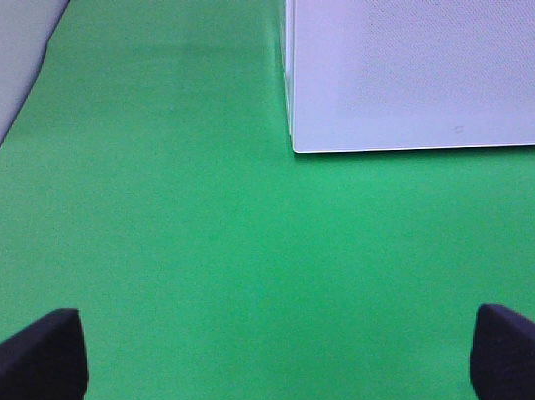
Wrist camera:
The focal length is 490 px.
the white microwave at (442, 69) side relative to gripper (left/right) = right
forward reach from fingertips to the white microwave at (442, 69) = 37.7 centimeters
